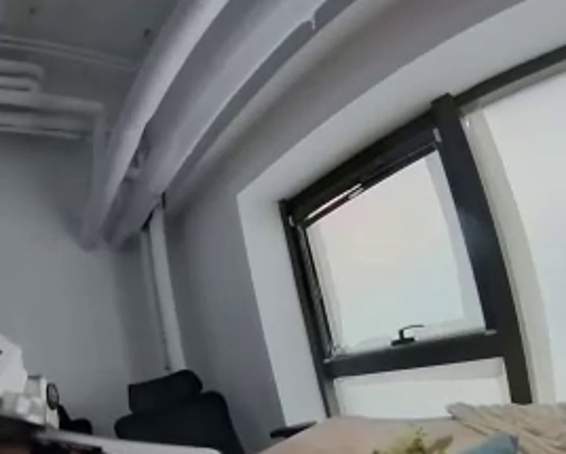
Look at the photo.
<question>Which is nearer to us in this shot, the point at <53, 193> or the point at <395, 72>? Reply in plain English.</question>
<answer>The point at <395, 72> is closest.</answer>
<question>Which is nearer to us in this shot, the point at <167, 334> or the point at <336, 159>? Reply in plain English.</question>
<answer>The point at <336, 159> is closest.</answer>
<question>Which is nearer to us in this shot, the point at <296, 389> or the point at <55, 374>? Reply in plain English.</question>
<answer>The point at <296, 389> is closest.</answer>
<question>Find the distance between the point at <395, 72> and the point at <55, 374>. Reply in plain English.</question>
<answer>About 7.3ft.</answer>
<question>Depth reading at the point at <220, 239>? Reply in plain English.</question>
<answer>About 5.5ft from the camera.</answer>
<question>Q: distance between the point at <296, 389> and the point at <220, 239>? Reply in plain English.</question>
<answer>They're about 2.8ft apart.</answer>
